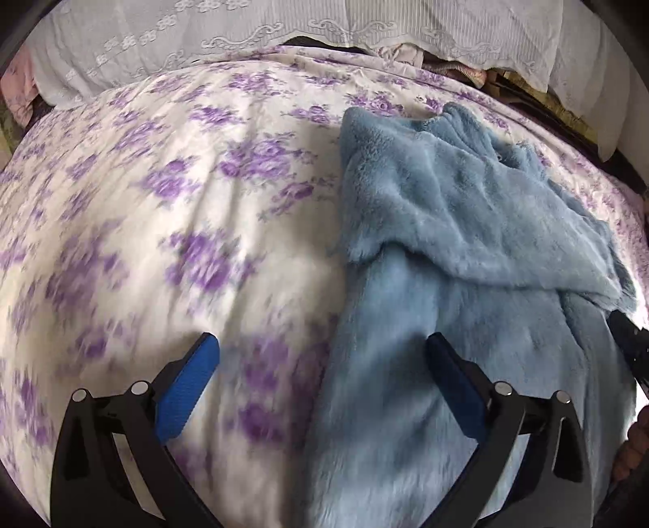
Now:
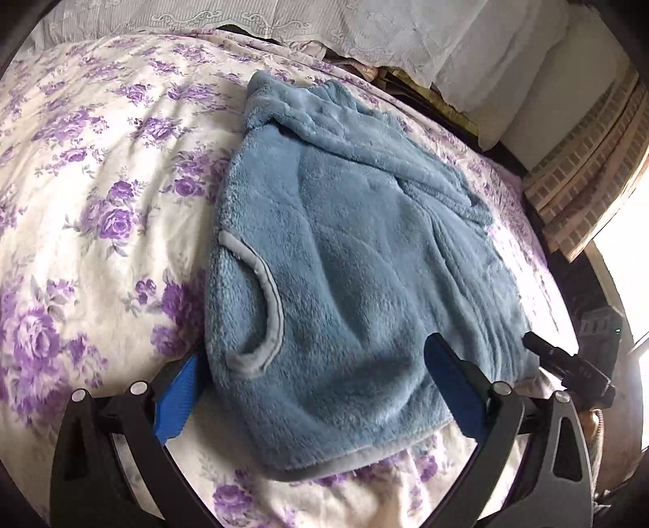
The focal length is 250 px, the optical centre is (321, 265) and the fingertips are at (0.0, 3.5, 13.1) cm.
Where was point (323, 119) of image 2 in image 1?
[469, 205]
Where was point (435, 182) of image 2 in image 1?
[597, 283]
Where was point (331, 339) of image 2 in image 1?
out of view
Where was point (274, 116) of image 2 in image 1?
[399, 241]
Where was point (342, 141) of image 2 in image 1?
[504, 265]
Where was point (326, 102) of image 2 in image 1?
[461, 153]
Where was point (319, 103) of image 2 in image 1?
[453, 160]
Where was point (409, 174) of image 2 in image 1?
[574, 286]
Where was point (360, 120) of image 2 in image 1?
[513, 187]
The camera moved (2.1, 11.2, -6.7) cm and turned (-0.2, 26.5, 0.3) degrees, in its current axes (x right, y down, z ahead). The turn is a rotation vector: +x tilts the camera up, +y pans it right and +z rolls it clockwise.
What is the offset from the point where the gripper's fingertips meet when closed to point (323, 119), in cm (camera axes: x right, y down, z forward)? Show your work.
In image 1: (469, 205)
Lens distortion: too large to triangulate
Estimated depth: about 22.5 cm
Right of the camera: about 0.2 cm
Down from the camera: about -14.9 cm
Offset = (right, down, depth) - fingertips = (0.2, -14.9, 22.5) - (0.0, 3.5, 13.1) = (0.2, -18.4, 9.4) cm
If I closed now, would that point be between the fingertips? no
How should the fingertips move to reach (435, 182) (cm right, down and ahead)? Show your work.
In image 1: (597, 283)
Lens distortion: too large to triangulate
Estimated depth: about 26.2 cm
Right of the camera: about 13.4 cm
Down from the camera: about -9.8 cm
Offset = (right, down, depth) - fingertips = (13.4, -9.8, 26.2) - (0.0, 3.5, 13.1) = (13.4, -13.3, 13.1) cm
If I closed now, would that point be between the fingertips? no
